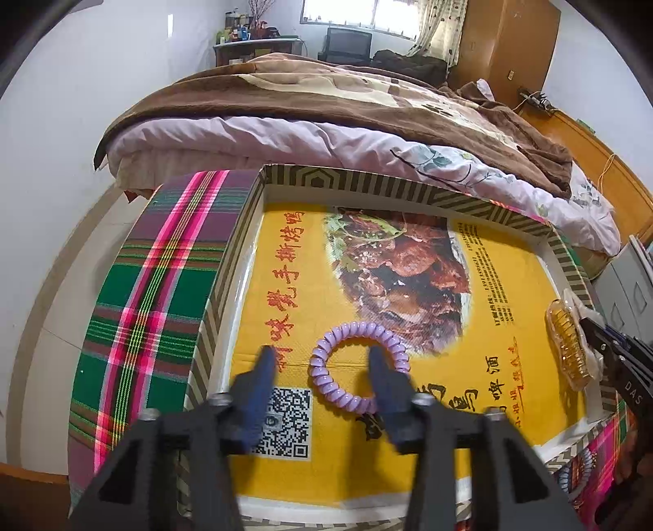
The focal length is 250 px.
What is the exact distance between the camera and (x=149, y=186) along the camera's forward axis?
45.6 centimetres

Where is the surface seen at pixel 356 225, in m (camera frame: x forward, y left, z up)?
(0.196, -0.027, 0.048)

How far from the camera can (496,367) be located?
0.445 feet

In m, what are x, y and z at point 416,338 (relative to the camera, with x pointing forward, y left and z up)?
(0.144, -0.057, -0.032)

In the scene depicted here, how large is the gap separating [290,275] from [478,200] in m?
0.188

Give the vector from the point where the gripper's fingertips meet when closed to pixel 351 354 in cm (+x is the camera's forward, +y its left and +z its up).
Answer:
(0.4, -1.6, -0.3)

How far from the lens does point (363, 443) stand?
109 mm

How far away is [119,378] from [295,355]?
0.116 m

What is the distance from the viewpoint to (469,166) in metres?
0.434

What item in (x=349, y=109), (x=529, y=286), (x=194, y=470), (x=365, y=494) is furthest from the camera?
(x=349, y=109)

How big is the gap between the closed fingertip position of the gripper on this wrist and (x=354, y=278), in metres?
0.057

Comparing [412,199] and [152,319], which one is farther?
[412,199]

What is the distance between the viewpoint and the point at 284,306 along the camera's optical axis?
0.150 meters

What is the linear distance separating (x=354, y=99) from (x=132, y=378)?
805 mm

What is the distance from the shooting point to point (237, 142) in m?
0.420

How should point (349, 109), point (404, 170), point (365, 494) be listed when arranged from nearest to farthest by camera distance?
point (365, 494)
point (404, 170)
point (349, 109)

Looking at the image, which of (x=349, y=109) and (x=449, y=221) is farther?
(x=349, y=109)

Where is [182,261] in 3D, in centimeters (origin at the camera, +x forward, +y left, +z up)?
(16.4, 10.5, 1.8)

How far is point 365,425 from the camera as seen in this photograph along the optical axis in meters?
0.114

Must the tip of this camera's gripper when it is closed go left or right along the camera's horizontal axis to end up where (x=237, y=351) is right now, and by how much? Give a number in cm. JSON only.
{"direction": "left", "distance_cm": 4.8}

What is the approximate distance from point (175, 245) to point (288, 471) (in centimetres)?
17.5

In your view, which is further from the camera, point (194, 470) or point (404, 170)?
point (404, 170)

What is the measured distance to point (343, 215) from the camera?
20.2 cm

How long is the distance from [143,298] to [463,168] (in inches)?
22.65

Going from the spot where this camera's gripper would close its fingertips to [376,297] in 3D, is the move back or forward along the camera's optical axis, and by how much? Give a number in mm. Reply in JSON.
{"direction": "forward", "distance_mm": 28}

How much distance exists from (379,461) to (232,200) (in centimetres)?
22.5

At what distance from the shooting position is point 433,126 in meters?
0.585
